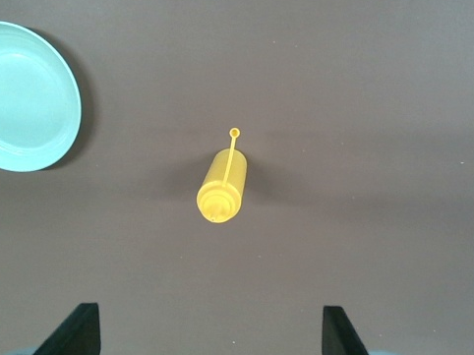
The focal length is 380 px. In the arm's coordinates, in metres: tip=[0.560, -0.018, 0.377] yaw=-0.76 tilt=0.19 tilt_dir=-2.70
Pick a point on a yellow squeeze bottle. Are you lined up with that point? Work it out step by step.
Yellow squeeze bottle: at (220, 193)
Where the gripper would land: (247, 139)
Gap right in the image ≈ -0.022 m
Gap up in the image ≈ -0.026 m
Image right, in the arm's axes = (cos(yaw), sin(yaw)) = (cos(-0.76), sin(-0.76)) = (0.725, -0.689)
Image up, in the arm's axes = (-sin(yaw), cos(yaw)) = (0.689, 0.725)
Move = gap right × image right + gap up × image up = -0.022 × (0.725, -0.689) + (-0.026) × (0.689, 0.725) = (-0.034, -0.004) m
New position = tip + move = (0.560, -0.018) + (-0.034, -0.004) = (0.526, -0.022) m
Length of the move = √((-0.034)² + (-0.004)²) = 0.034 m
Lined up (within 0.02 m)? 0.034 ≥ 0.02, so no
